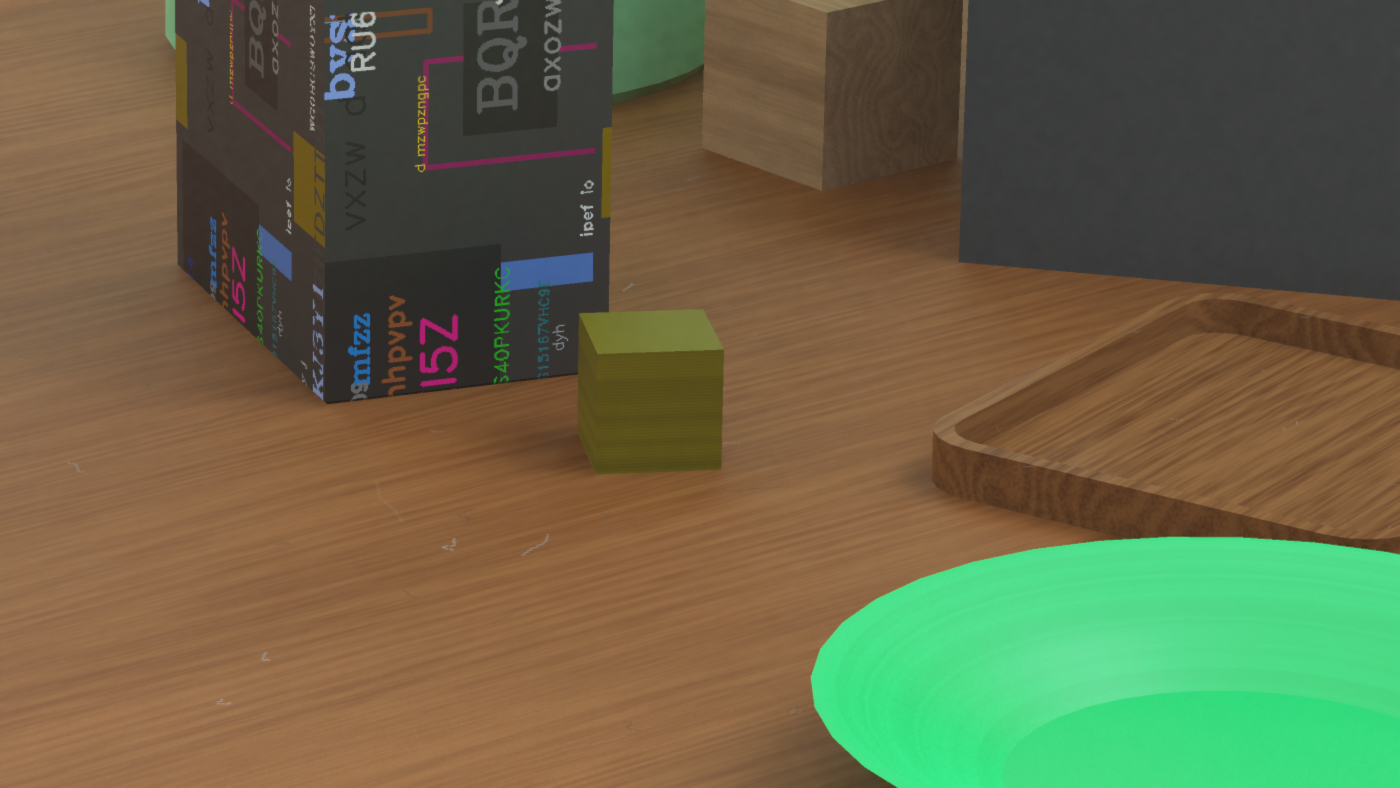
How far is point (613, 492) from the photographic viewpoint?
3.803ft

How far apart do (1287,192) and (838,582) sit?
215mm

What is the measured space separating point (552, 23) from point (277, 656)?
0.184 meters

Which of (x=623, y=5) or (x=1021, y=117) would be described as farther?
(x=623, y=5)

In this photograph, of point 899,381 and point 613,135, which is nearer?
point 899,381

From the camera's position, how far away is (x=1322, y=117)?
4.187ft

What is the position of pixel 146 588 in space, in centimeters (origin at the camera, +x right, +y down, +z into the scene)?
(-10.6, 3.7, 110.4)

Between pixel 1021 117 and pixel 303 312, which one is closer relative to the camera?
pixel 303 312

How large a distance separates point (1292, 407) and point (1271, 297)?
0.272ft

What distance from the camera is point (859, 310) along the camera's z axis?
1.272m

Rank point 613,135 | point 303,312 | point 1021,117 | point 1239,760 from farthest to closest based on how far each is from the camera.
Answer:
point 613,135, point 1021,117, point 303,312, point 1239,760

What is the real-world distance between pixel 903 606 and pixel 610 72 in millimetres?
199

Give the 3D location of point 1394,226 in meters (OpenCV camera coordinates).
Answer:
(0.155, -0.037, 1.281)

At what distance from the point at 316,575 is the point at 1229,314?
0.241 metres

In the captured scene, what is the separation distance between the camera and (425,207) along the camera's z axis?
1199mm

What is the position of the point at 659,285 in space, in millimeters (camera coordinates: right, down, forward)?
(-9, -24, 1286)

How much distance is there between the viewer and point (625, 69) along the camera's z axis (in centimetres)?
141.4

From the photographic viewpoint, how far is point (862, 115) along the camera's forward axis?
1.357 metres

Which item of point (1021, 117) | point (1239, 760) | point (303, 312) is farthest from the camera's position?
point (1021, 117)

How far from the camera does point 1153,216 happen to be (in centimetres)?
129.2

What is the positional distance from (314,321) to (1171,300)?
18.8 cm

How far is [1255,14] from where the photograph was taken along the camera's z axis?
1272mm

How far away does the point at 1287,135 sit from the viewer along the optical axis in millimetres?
1279
